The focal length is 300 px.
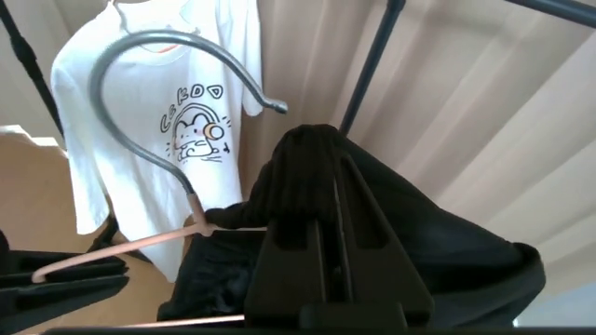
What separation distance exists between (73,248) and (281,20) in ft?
3.959

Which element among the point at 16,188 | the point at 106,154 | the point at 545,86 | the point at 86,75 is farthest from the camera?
the point at 16,188

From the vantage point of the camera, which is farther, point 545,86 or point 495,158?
point 495,158

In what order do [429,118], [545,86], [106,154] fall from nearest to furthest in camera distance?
[106,154] < [545,86] < [429,118]

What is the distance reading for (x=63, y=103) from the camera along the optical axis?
1.342 ft

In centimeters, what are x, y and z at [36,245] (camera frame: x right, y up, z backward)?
(-103.2, -30.8, -119.0)

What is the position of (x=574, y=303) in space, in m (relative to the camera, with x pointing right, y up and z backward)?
(0.953, -0.470, -1.041)

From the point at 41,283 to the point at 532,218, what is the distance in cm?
112.4

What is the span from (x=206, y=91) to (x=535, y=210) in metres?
0.961

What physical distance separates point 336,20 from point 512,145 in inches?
20.41

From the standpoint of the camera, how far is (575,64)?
565mm

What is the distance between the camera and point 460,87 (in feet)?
2.167

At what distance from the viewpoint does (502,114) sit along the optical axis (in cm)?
68.5

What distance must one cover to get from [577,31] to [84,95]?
80.7 centimetres

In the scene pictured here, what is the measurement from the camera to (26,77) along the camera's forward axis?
1.114m

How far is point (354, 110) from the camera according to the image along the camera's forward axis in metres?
0.520

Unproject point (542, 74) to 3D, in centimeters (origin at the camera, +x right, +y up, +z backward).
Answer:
(48.6, 18.4, -59.8)

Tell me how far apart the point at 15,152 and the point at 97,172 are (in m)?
1.368

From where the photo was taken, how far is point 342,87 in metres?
0.741

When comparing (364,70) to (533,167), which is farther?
(533,167)

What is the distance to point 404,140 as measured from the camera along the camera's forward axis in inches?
32.03

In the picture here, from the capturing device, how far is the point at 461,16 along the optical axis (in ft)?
1.883

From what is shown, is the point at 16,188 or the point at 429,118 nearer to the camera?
the point at 429,118
